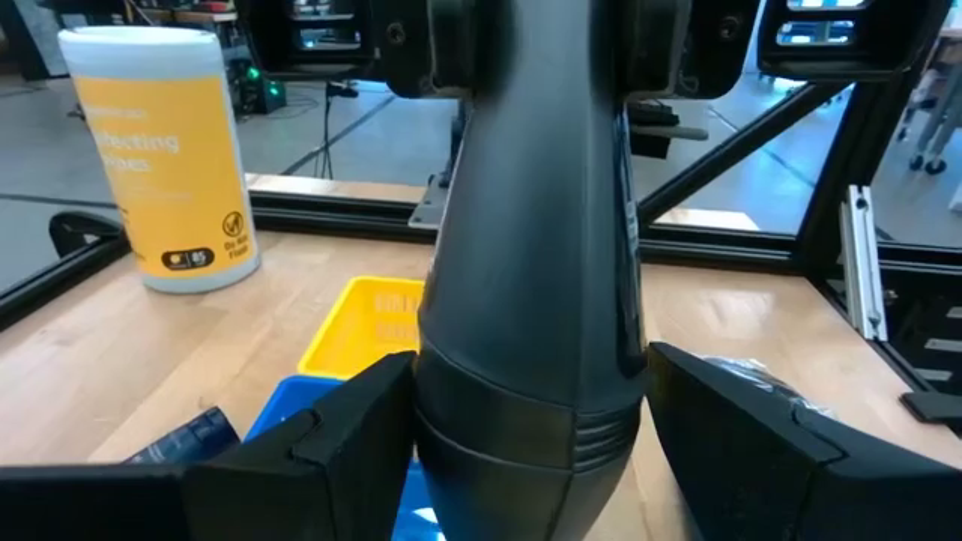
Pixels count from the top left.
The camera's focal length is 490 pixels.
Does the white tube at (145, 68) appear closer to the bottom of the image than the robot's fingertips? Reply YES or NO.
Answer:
NO
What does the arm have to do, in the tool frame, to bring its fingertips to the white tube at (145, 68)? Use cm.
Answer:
left by 26.0 centimeters, up by 7.8 centimeters, forward by 28.5 centimeters
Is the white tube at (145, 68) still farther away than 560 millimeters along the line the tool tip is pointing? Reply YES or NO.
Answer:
NO
